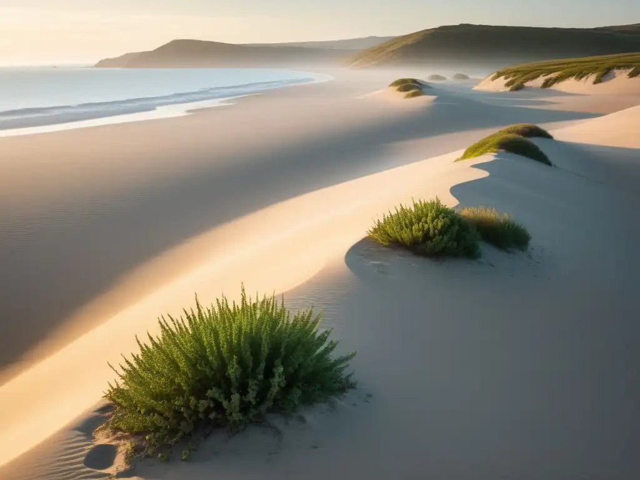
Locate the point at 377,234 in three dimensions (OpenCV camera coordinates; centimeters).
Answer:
(71, -7, 657)

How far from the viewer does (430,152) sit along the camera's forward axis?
19.4 meters

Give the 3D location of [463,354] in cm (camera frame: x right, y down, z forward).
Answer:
(119, 95, 445)

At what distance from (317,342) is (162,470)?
1241 mm

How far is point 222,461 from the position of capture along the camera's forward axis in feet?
10.1

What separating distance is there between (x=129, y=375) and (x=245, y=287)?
2845mm

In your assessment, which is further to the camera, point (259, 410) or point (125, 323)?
point (125, 323)

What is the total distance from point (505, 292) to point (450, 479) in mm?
2998

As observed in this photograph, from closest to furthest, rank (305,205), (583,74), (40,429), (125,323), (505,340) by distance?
(40,429) < (505,340) < (125,323) < (305,205) < (583,74)

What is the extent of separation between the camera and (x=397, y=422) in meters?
3.54

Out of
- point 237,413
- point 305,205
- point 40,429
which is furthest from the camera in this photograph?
point 305,205

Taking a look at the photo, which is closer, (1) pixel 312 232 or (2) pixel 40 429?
(2) pixel 40 429

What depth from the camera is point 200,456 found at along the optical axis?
3100 millimetres

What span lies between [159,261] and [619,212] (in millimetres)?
8410

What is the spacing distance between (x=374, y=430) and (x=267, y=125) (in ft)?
72.9

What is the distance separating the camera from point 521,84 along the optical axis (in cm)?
4788

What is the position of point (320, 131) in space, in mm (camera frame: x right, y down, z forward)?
(13, -4595, 22703)

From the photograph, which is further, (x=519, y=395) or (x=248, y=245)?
(x=248, y=245)

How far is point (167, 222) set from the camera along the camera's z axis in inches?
408

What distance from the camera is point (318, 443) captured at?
326 centimetres

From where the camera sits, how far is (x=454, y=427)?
3537 millimetres

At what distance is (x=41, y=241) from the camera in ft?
29.5

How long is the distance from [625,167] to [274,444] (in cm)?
1499
